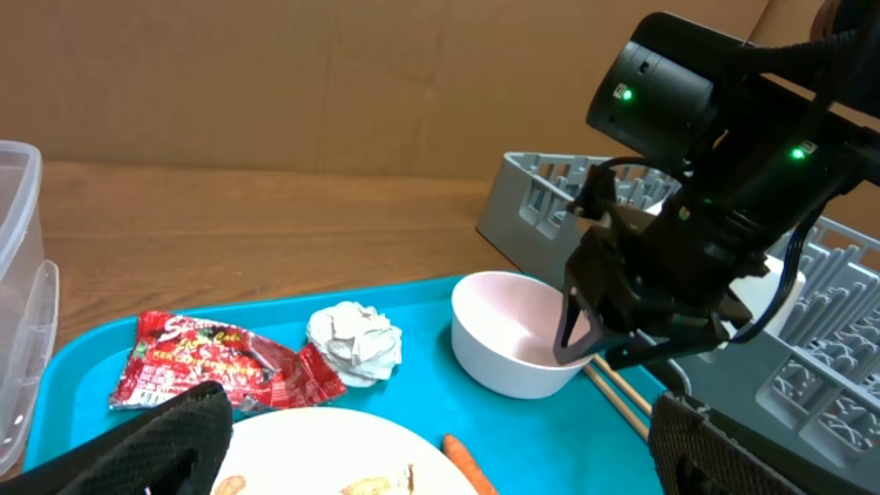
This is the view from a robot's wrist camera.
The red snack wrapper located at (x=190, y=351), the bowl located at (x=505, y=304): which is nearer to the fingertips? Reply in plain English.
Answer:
The red snack wrapper is the nearer one.
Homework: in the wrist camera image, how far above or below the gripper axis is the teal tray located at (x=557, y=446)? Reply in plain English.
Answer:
I'd say 0.19 meters down.
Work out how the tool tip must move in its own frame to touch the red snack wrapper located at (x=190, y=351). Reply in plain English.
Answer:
It's 0.16 meters left, 0.11 meters down and 0.15 meters forward in the gripper's frame.
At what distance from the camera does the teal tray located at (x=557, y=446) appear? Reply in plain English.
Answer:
Estimated at 0.31 meters.
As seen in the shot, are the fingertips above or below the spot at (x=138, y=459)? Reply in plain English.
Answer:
The fingertips appear above the spot at (x=138, y=459) in the shot.
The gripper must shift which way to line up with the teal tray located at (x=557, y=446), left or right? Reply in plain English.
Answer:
Easy: right.
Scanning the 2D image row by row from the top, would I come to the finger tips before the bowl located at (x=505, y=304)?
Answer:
No.
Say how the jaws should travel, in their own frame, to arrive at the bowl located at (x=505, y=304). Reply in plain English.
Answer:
The TCP reaches the bowl located at (x=505, y=304) after a tool-frame translation of 0.06 meters right, 0.15 meters down and 0.27 meters forward.
